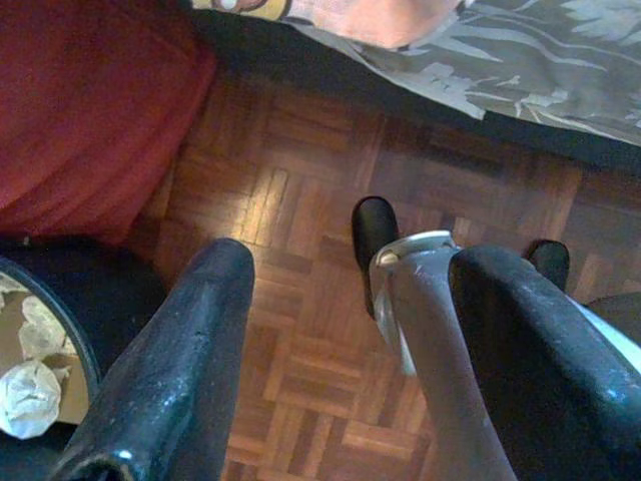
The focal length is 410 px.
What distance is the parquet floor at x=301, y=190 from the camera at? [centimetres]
about 64.8 centimetres
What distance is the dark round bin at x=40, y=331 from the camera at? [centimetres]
about 50.4 centimetres
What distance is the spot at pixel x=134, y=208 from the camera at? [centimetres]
about 55.5 centimetres
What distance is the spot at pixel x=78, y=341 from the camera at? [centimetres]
about 36.7 centimetres
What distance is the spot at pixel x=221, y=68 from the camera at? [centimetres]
about 59.9 centimetres
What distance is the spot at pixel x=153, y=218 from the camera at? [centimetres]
about 65.9 centimetres
